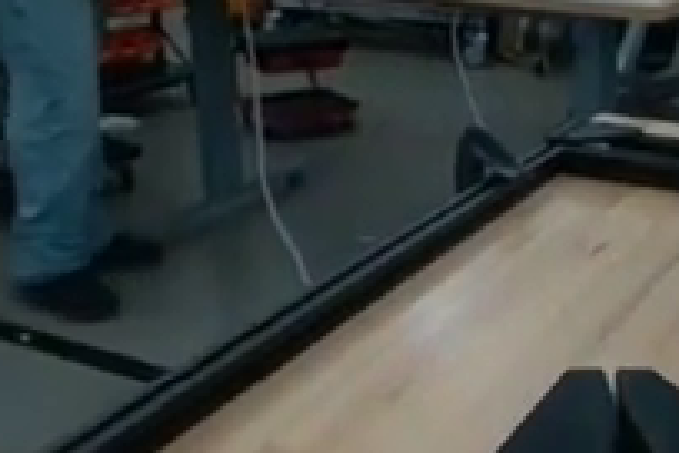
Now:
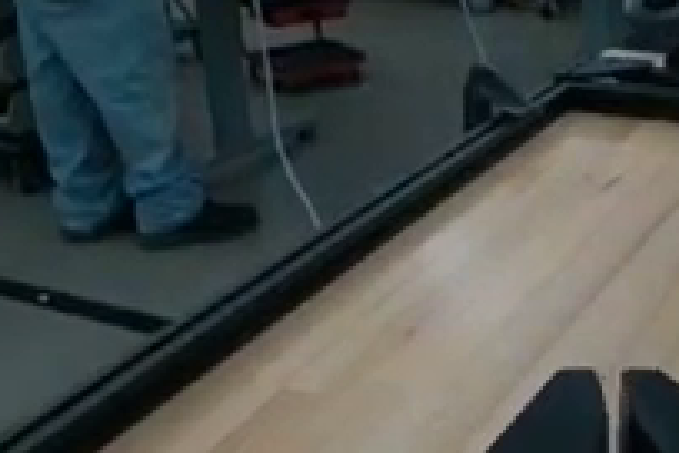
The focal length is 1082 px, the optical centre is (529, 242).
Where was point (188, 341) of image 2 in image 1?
[188, 387]
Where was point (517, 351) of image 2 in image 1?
[504, 411]
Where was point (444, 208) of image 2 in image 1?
[434, 268]
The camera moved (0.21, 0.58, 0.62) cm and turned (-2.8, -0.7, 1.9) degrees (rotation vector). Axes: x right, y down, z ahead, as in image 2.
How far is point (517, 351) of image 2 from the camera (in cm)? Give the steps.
Match in image 1: (504, 411)
Lens distortion: small
Corrected for the turn = (504, 411) rotated by (2.8, 0.7, -1.9) degrees = (522, 358)
Disparity in y = 358 − 351 = 7 px, too small to triangulate
Depth by eye ≈ 49.9 cm
